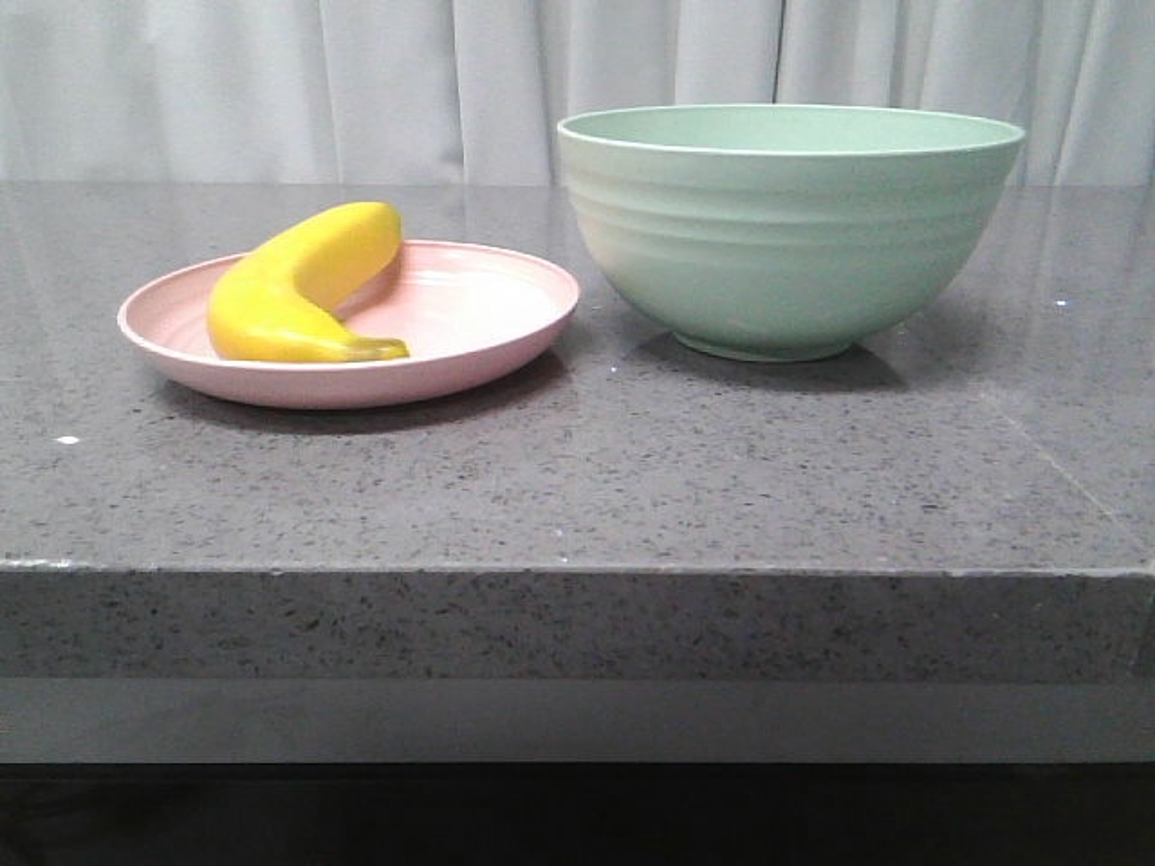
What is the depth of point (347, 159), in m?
0.830
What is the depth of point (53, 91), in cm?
80.6
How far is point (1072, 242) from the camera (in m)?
0.849
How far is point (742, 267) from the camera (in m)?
0.333
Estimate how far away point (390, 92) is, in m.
0.803
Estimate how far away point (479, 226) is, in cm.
84.9
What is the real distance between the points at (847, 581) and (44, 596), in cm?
23.0
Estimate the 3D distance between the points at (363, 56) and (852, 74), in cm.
44.3
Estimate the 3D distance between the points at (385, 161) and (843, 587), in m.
0.696
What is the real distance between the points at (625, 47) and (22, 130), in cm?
56.0
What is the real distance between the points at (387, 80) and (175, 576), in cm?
65.6
